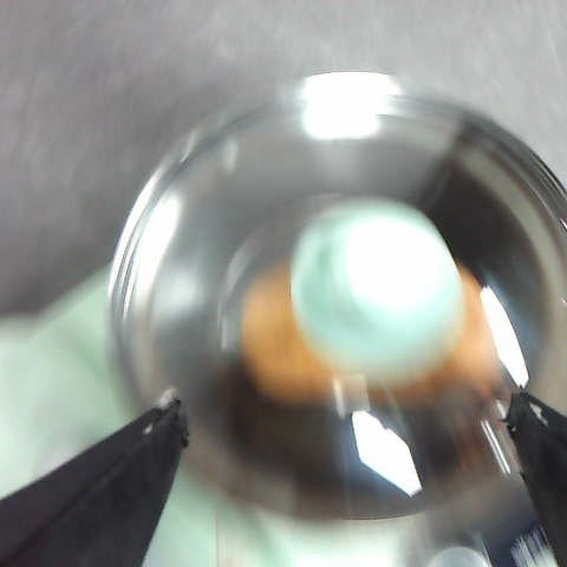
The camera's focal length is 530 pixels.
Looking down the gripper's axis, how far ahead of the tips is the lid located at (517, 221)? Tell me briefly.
Roughly 8.2 centimetres.
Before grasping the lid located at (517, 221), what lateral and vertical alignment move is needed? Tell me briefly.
5.9 centimetres right and 2.5 centimetres up.
